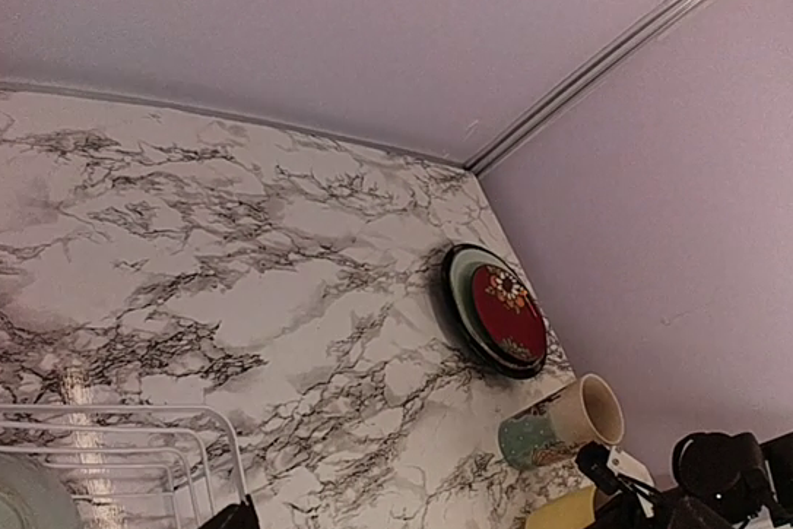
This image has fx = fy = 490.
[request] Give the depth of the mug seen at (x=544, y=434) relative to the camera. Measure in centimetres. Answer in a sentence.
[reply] From the viewpoint of this photo, the mug seen at (x=544, y=434) is 55.8 cm away.
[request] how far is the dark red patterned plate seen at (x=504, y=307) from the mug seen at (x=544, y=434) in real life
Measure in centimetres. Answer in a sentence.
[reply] The segment joining the mug seen at (x=544, y=434) and the dark red patterned plate seen at (x=504, y=307) has a length of 22.2 cm.
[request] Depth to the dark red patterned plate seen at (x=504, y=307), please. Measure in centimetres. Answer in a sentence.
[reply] From the look of it, the dark red patterned plate seen at (x=504, y=307) is 72.6 cm from the camera.
